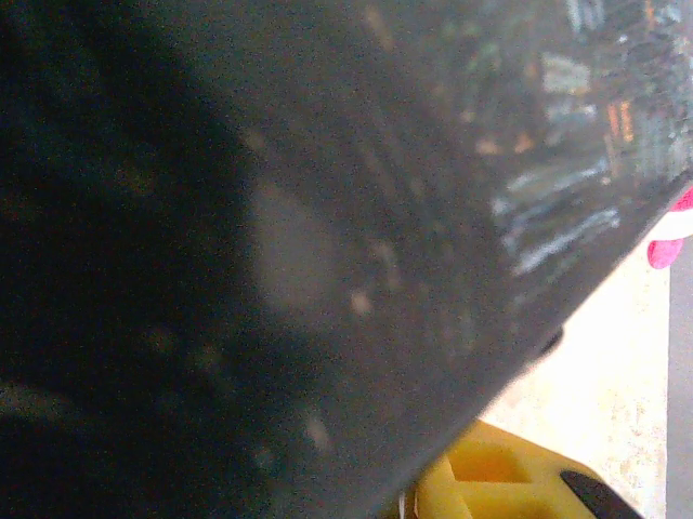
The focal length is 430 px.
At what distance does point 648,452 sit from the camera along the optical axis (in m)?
0.378

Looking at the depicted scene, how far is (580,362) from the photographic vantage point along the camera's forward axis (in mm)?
272

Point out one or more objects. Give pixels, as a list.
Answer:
- dark tin (271, 238)

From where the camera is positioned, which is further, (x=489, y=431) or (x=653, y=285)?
(x=653, y=285)

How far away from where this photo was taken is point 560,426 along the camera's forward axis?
0.246 metres

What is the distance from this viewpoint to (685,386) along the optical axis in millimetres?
491

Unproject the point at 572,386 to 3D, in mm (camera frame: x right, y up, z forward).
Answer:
(144, -77, 262)

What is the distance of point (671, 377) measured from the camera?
0.501 meters

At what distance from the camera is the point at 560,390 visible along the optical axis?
248 millimetres

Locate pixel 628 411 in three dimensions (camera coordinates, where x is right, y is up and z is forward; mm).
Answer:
(236, -121, 343)

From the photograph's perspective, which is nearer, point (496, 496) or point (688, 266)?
point (496, 496)

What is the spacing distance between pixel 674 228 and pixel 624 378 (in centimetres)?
12.5

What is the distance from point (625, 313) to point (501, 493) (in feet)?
1.176

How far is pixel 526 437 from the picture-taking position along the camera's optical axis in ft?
0.711

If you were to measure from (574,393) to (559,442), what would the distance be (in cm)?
3.5

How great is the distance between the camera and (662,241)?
0.319 metres

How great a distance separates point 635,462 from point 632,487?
20 mm

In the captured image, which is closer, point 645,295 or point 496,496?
point 496,496
